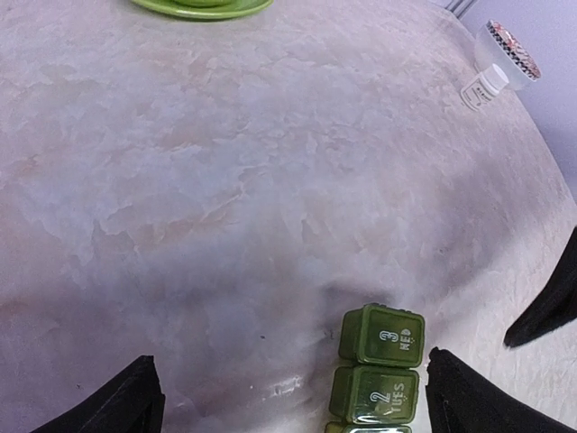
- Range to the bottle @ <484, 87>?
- 29.7 centimeters
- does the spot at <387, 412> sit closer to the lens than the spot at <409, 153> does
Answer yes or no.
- yes
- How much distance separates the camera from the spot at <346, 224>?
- 18.8 centimeters
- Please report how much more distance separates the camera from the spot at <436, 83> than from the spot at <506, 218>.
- 4.9 centimeters
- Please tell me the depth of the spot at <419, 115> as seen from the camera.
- 27.0 centimeters
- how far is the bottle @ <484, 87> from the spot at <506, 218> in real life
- 15.2 centimeters
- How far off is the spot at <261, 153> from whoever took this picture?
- 18.5 centimeters
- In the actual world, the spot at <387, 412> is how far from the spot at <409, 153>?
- 18.9 centimeters
